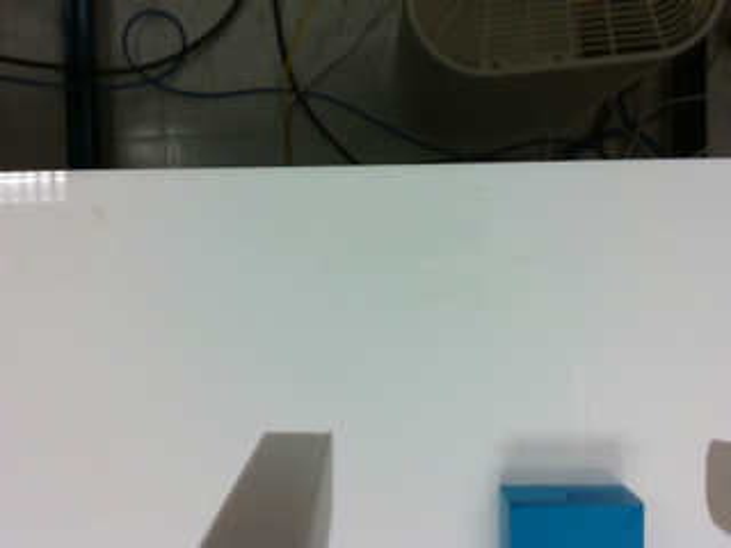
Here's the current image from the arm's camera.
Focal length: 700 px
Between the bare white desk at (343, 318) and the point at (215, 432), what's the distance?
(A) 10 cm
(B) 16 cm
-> A
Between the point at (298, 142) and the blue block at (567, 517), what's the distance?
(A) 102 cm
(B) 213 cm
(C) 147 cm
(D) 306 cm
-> A
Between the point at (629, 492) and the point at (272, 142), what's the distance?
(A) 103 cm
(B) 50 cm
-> A
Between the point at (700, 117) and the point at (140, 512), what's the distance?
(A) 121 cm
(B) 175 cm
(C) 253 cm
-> A
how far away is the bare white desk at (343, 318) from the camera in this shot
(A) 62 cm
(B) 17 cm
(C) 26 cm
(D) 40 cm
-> D
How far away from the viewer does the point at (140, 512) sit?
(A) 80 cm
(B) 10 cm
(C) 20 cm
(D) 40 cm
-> D
